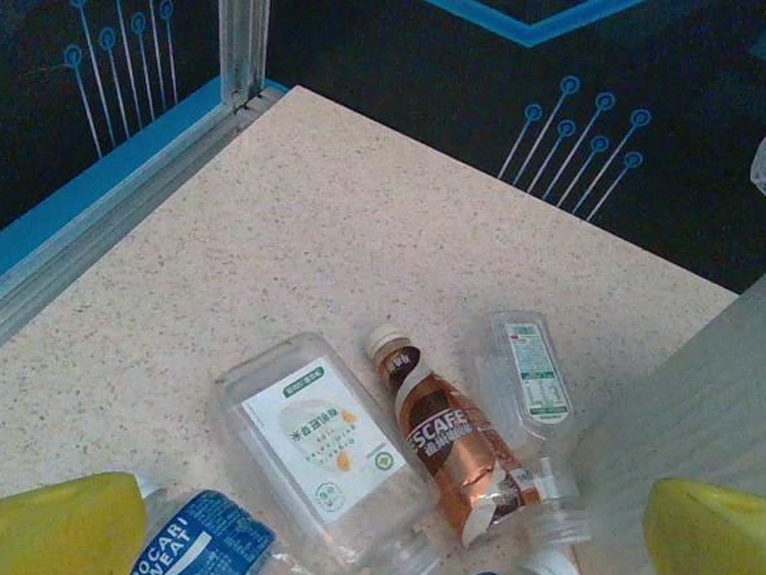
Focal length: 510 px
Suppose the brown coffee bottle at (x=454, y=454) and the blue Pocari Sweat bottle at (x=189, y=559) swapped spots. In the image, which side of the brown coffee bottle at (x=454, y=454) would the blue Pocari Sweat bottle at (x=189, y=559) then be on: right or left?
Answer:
right
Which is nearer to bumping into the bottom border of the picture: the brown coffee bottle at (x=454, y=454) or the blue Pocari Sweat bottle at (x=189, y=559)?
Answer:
the blue Pocari Sweat bottle
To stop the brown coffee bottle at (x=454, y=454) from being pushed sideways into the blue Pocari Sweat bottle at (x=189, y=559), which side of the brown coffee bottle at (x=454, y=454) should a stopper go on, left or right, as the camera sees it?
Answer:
left
